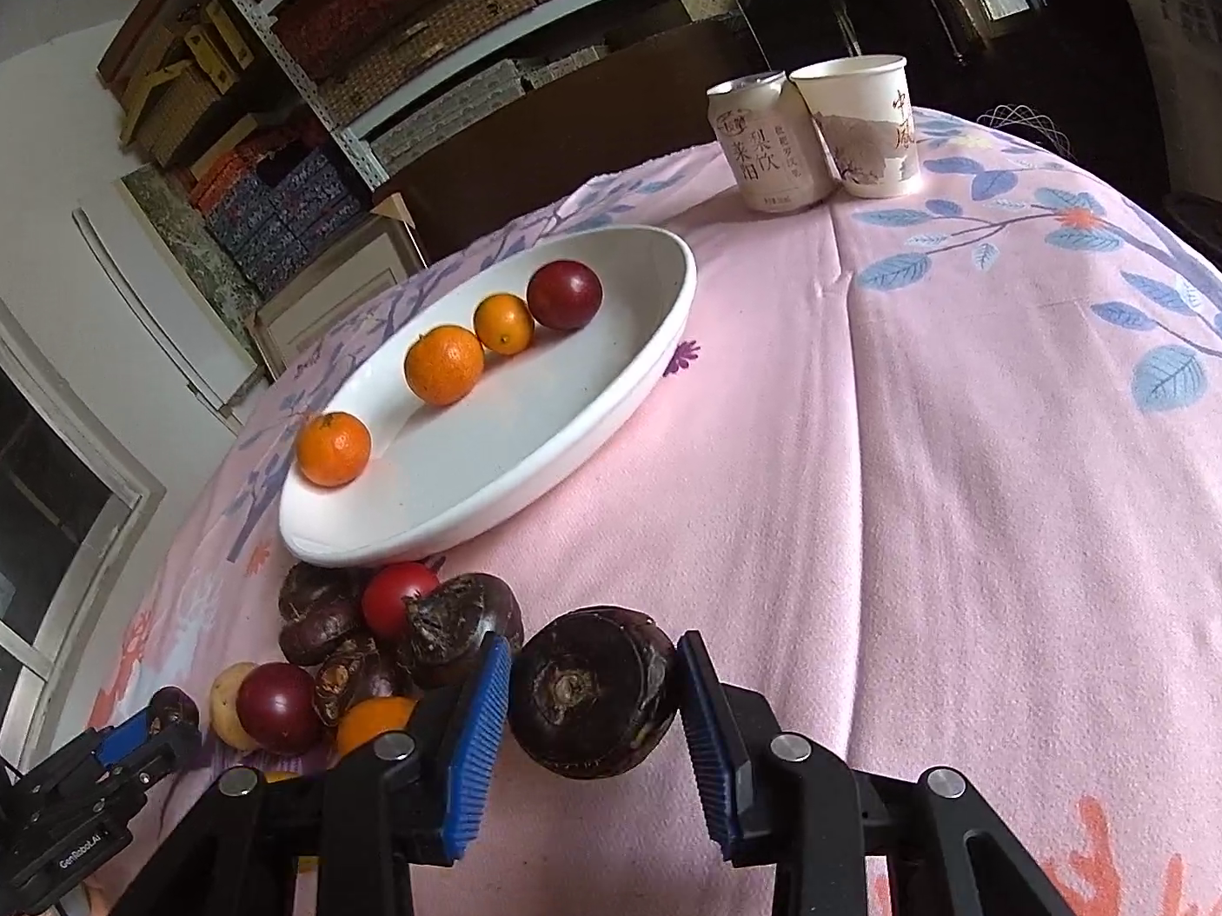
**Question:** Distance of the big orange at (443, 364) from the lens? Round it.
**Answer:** 27 centimetres.

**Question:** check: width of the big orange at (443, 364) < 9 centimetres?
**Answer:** Yes

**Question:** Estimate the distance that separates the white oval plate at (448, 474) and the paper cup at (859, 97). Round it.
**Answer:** Just about 30 centimetres.

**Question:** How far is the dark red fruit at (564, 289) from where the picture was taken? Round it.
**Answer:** About 26 centimetres from the camera.

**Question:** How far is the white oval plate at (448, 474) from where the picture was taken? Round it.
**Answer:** The white oval plate at (448, 474) sits about 25 centimetres away.

